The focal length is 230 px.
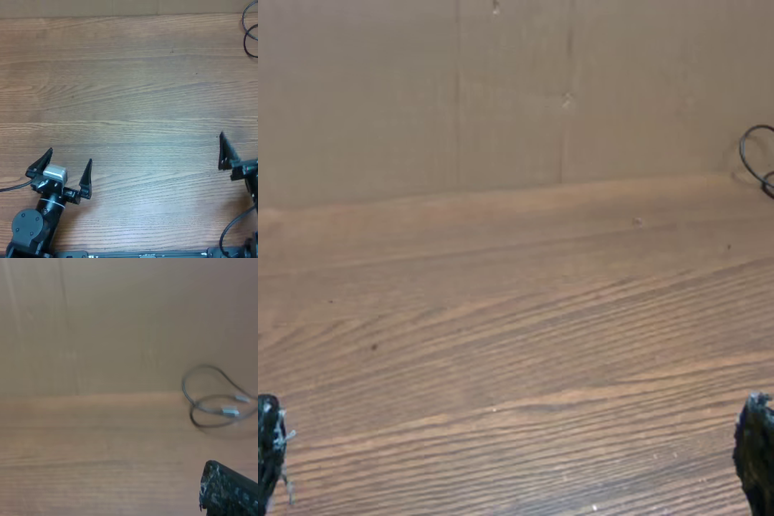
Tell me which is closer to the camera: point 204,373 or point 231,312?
point 231,312

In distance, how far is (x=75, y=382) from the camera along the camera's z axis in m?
0.627

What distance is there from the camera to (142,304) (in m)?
0.540

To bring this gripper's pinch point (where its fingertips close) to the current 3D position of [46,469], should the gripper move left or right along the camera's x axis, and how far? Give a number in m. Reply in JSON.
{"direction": "left", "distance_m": 0.121}

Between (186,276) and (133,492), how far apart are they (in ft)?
1.443

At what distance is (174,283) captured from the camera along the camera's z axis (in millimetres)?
521

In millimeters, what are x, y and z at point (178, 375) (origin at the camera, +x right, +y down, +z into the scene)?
(121, -28, 609)

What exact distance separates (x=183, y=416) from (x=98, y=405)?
7.65 inches

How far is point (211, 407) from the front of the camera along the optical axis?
54.2cm

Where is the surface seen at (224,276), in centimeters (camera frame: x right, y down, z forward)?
(19.4, -22.9, 51.5)

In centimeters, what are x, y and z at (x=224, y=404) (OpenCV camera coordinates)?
(20.4, 3.8, 55.0)

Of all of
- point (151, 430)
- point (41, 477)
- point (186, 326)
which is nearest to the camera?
point (41, 477)

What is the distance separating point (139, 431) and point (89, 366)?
234 mm

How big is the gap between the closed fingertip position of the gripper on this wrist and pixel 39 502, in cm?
28.3

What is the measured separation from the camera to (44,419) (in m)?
0.519

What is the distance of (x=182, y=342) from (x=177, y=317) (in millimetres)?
60

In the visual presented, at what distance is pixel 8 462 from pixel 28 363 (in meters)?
0.305

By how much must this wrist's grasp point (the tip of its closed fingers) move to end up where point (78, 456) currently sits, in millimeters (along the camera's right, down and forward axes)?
(-74, 89, 313)

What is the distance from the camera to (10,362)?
608mm

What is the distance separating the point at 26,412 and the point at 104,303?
32.6 cm

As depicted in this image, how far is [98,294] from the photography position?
0.533 meters

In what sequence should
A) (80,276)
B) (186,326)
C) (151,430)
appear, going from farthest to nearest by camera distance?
(186,326) > (80,276) > (151,430)

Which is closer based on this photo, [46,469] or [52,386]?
[46,469]

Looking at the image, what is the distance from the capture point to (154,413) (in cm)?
52.6

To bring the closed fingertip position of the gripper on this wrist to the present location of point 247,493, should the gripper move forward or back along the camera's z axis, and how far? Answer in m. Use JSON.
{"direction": "back", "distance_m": 0.018}

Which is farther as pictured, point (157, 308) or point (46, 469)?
point (157, 308)

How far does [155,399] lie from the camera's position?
23.16 inches
